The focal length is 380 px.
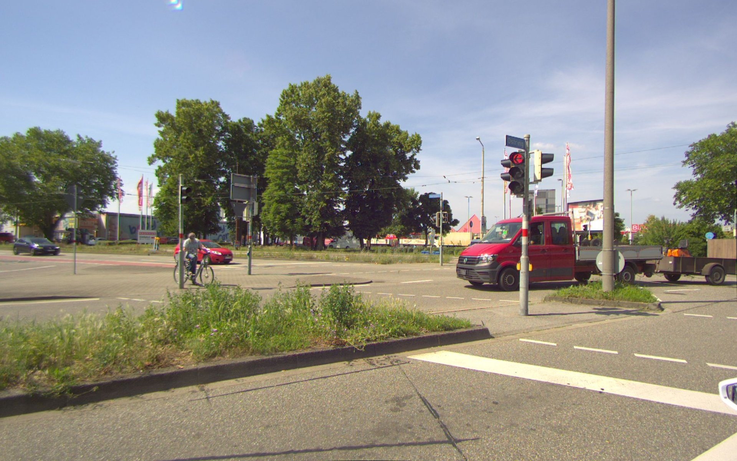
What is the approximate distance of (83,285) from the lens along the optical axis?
1142cm

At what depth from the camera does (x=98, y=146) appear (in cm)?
7508

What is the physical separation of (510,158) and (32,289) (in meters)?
12.6

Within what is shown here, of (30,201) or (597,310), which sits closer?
(597,310)

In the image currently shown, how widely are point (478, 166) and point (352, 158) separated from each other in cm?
2111

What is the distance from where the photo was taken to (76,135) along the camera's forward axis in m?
76.4

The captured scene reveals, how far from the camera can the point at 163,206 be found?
6250 cm

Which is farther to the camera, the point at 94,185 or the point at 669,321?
the point at 94,185

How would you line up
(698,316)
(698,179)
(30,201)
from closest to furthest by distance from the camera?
(698,316)
(698,179)
(30,201)

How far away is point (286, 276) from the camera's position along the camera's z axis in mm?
15445

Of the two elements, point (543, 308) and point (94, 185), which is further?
point (94, 185)

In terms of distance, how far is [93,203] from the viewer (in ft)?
250

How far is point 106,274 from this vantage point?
594 inches

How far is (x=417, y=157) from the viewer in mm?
53564

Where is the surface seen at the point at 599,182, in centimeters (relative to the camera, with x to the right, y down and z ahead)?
(527, -112, 872)

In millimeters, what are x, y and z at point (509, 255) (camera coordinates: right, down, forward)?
(4246, 645, 11590)

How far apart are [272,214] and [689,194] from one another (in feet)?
150

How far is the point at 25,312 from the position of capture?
23.7ft

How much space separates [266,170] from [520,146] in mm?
48777

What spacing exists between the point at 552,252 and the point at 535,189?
35.8 metres

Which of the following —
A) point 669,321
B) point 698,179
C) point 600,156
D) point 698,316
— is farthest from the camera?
point 698,179

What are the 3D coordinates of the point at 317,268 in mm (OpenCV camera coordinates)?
(-2676, 1687, 18666)

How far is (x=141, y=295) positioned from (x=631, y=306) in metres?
11.9
